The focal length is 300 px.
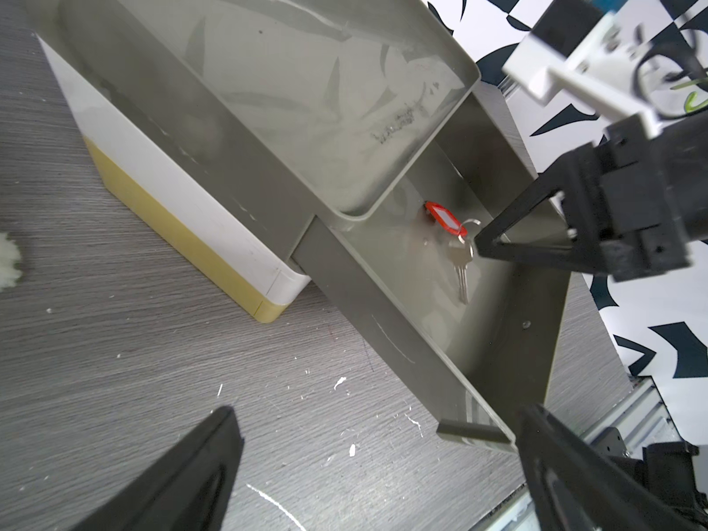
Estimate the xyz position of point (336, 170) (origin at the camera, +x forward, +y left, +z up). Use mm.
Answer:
(139, 8, 42)

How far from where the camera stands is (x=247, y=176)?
14.0cm

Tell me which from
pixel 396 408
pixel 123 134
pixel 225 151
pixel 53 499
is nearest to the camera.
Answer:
pixel 225 151

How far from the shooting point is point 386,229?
0.22 meters

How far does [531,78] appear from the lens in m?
0.16

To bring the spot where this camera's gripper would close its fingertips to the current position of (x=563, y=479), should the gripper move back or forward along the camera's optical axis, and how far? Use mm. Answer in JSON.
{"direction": "back", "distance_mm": 26}

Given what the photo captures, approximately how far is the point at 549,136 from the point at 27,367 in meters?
0.95

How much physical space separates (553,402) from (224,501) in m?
0.51

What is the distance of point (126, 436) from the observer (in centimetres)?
23.8

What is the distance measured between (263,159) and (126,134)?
0.386 feet

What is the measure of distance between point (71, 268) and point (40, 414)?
100 millimetres

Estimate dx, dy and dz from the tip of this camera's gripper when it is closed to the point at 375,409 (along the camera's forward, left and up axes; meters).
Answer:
(0.227, -0.017, -0.098)

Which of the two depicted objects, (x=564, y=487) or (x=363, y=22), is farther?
(x=363, y=22)

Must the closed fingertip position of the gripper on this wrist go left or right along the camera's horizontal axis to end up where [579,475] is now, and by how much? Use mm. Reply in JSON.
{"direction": "right", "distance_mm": 44}

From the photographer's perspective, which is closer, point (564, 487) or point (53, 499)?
point (564, 487)

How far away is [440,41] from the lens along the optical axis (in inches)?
8.86

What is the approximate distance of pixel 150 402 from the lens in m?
0.25

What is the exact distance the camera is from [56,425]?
225 mm

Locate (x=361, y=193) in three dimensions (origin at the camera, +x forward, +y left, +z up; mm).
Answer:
(140, -4, 32)

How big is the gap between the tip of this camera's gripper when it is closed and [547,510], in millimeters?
51

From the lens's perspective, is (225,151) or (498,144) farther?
(498,144)

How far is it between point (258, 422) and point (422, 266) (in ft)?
0.65

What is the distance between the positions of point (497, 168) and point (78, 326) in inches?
14.38

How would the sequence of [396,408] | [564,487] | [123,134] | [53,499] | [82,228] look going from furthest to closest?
[396,408]
[82,228]
[53,499]
[123,134]
[564,487]

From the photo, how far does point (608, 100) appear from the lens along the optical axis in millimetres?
136

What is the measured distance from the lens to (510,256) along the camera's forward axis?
18.5 centimetres

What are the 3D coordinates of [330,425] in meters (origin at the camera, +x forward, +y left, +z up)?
(0.300, 0.022, -0.147)
